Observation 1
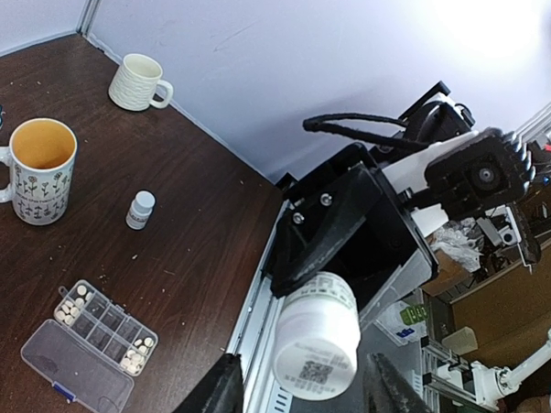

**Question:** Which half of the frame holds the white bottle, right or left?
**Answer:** Left.

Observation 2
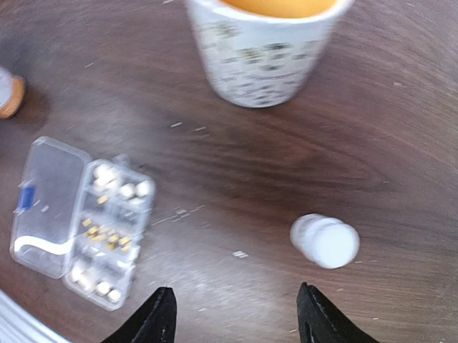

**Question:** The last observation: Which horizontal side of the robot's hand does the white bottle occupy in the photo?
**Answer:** Right.

